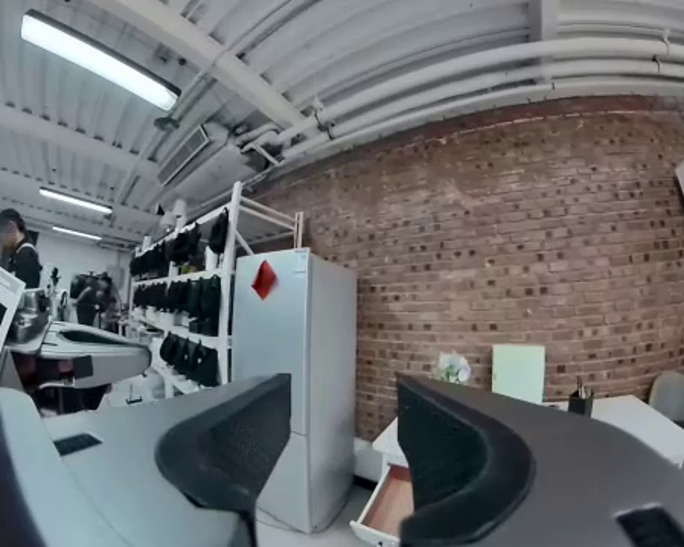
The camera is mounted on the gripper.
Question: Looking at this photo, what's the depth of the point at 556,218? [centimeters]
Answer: Seen from the camera, the point at 556,218 lies at a depth of 94.2 centimeters.

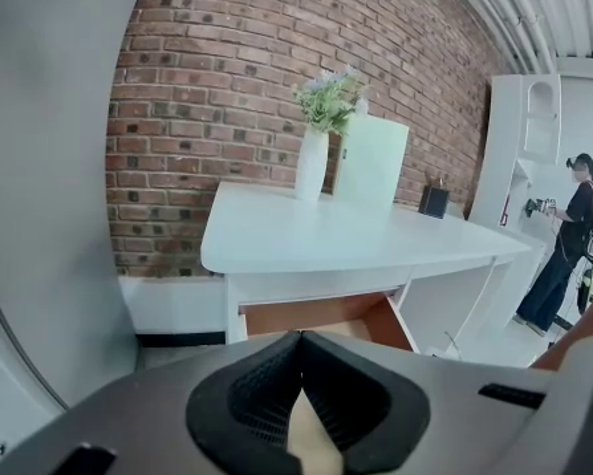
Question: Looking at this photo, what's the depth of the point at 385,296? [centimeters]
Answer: Seen from the camera, the point at 385,296 lies at a depth of 36.6 centimeters.

